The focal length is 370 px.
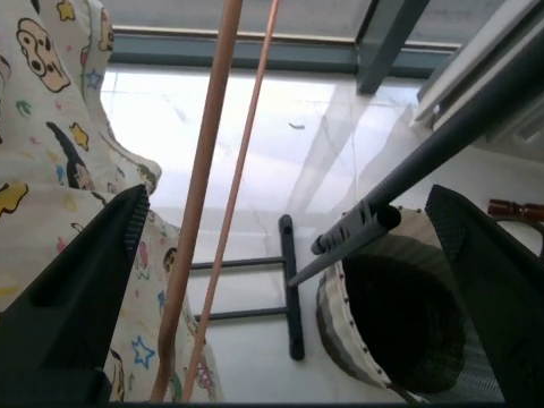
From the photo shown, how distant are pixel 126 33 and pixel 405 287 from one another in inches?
43.57

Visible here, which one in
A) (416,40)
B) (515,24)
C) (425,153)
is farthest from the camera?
(416,40)

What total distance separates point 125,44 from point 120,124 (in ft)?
0.789

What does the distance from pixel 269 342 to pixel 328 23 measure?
0.972 meters

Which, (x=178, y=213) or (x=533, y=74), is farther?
(x=178, y=213)

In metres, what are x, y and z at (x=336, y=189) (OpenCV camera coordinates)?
(0.193, -0.044, 1.125)

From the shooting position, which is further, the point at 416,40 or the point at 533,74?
the point at 416,40

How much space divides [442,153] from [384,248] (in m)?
0.659

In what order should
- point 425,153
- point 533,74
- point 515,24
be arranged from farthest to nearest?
point 515,24 > point 425,153 > point 533,74

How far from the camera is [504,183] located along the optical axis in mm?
1218

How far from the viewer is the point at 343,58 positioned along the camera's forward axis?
1.194 m

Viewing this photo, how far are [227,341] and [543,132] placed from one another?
124.4 cm

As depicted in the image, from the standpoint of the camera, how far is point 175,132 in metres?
1.092

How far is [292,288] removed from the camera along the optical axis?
41.03 inches

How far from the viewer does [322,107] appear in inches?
46.75

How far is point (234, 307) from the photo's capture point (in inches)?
40.19

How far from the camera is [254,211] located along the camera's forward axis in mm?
1078

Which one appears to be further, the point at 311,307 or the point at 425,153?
the point at 311,307

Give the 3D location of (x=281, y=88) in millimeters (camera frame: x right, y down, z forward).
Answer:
(30, -370, 1182)

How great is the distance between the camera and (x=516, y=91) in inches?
8.61

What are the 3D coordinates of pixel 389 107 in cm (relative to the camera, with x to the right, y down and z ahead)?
(38.4, -31.9, 122.0)

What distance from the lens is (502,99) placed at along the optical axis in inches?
9.00

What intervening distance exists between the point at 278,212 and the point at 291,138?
0.780ft
